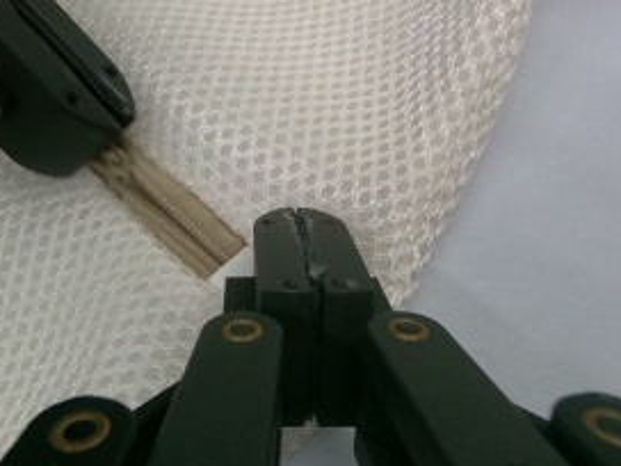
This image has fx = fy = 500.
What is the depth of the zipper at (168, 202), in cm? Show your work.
True span: about 1.3 cm
Edge pixels: (147, 226), (183, 187)
Span in the image = sqrt((183 - 147)^2 + (226 - 187)^2) = 53 px
Distance = focal length * true span / span in the image = 500 * 1.3 / 53 = 12.3 cm
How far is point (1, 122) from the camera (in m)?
0.112
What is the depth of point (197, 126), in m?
0.125
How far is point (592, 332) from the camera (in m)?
0.103
